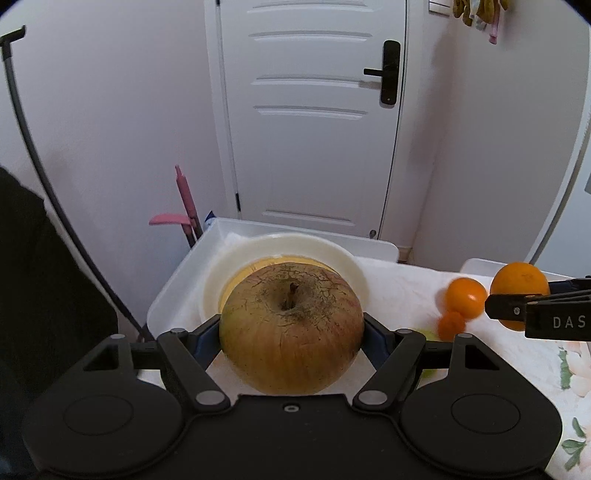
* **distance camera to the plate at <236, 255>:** 35.8 centimeters.
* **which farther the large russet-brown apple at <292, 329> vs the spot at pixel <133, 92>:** The spot at pixel <133, 92>.
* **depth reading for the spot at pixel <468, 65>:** 58.8 centimeters.
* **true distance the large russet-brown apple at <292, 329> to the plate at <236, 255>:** 26.1 centimeters.
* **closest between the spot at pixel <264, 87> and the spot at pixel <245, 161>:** The spot at pixel <264, 87>.
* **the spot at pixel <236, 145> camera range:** 122.8 centimeters.
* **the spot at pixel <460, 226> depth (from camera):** 74.8 centimeters.
